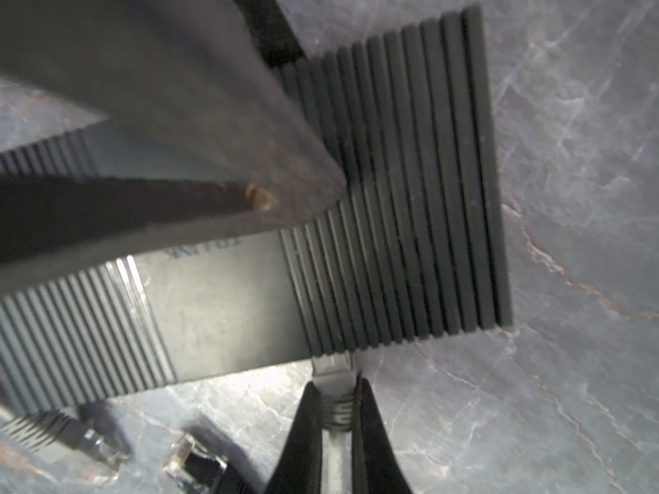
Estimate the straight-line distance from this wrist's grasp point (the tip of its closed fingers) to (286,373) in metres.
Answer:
0.019

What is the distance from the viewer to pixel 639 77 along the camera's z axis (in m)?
0.075

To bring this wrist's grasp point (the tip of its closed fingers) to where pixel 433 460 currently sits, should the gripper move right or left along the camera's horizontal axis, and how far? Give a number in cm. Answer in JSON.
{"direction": "right", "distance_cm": 4.0}

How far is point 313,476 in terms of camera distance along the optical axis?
6.3 centimetres

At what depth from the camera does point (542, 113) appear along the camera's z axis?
7.9cm

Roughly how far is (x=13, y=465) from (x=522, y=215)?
22.6cm

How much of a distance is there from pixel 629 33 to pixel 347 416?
12.9 cm

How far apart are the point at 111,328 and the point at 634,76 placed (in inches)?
6.13

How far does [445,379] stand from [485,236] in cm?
6.3

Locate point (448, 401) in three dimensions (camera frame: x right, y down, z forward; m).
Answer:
(0.044, 0.053, 0.104)

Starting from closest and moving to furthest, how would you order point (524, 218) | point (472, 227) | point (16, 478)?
point (472, 227) → point (524, 218) → point (16, 478)

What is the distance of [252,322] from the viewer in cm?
7.0

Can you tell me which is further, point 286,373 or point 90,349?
point 286,373

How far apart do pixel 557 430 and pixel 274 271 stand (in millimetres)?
119

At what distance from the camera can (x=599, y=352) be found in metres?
0.095

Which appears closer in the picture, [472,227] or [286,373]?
[472,227]

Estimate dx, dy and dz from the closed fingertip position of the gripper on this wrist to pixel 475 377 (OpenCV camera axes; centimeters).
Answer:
(5.2, -0.4, 0.5)

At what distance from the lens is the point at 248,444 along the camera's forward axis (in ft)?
0.375

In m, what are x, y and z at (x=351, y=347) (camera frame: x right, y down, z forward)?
(0.005, 0.023, 0.070)

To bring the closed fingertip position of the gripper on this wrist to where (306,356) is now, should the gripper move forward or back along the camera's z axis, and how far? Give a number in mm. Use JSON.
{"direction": "back", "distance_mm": 25}

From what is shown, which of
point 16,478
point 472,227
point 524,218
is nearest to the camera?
point 472,227

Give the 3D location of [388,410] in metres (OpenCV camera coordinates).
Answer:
(0.022, 0.058, 0.107)

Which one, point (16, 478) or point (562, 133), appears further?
point (16, 478)

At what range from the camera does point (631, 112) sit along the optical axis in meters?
0.077

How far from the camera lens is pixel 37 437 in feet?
0.339

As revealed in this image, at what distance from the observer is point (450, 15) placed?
52mm

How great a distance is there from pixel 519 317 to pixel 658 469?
8.2 cm
